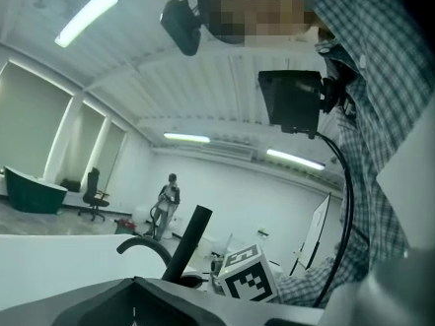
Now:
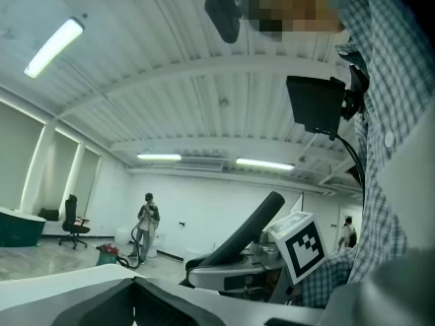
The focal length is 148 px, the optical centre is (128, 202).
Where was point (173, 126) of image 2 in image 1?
[204, 106]
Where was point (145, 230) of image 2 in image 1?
[164, 211]
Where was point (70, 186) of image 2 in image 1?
[93, 159]
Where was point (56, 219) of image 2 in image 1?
[78, 190]
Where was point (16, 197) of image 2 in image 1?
[40, 166]
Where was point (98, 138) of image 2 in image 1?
[125, 113]
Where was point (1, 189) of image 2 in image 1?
[26, 157]
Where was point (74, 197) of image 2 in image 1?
[97, 170]
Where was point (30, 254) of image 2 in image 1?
[49, 221]
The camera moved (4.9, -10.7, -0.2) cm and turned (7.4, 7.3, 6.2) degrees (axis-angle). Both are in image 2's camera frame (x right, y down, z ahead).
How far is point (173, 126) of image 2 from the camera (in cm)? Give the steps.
Match in image 1: (204, 106)
Lens distortion: too large to triangulate
Depth by eye ≈ 327.2 cm
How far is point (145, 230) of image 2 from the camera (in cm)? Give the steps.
Match in image 1: (164, 211)
Lens distortion: small
Without the rotation = (164, 211) rotated by (-7.4, -7.3, -6.2) degrees = (147, 227)
Disparity in y = 227 − 230 = -3 px, too small to triangulate
Depth by eye ≈ 395.4 cm
